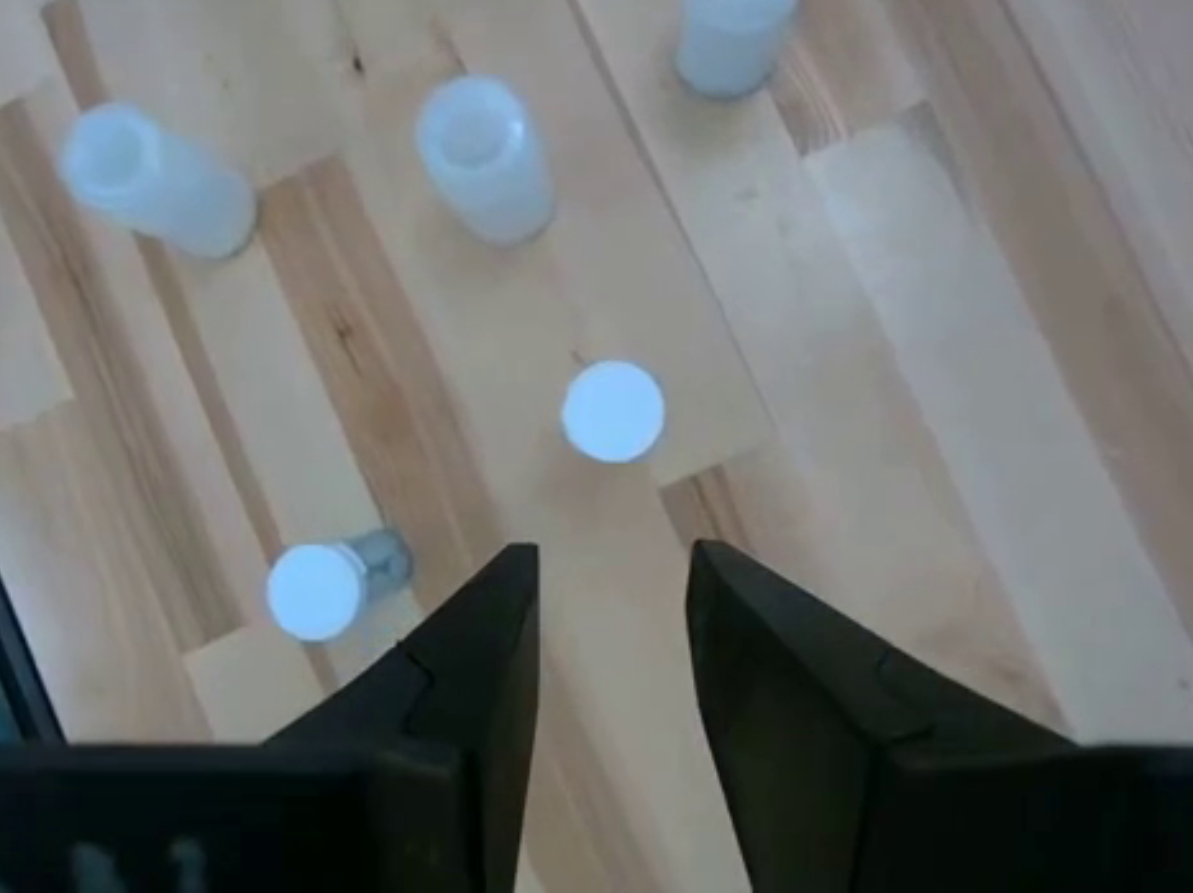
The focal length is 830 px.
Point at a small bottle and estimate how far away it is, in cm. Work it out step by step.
Position in the image: (136, 172)
Endpoints: (72, 134), (248, 239)
Size in the image = √((248 - 72)² + (239 - 134)²) = 205 px
True size ≈ 6.3 cm
Distance = focal length · true size / size in the image = 830 · 6.3 / 205 = 25.5 cm
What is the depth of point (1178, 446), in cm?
25.8
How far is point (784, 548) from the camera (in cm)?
27.2
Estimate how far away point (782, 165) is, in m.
0.273
